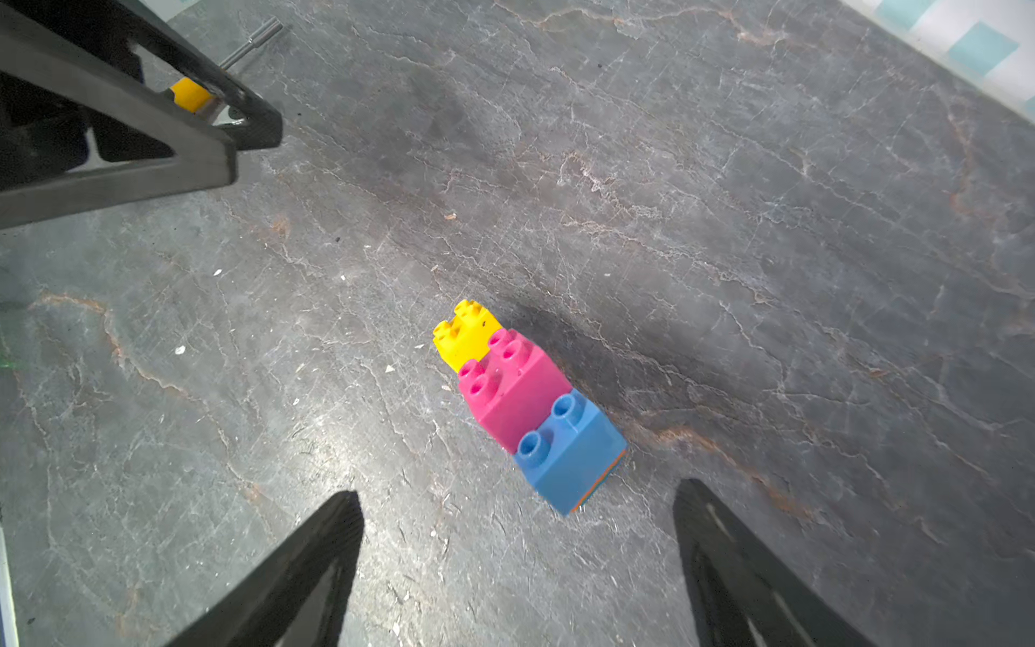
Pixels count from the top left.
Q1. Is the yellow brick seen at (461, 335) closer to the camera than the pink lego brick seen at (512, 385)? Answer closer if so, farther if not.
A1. Farther

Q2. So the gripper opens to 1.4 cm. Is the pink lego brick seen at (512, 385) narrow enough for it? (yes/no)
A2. No

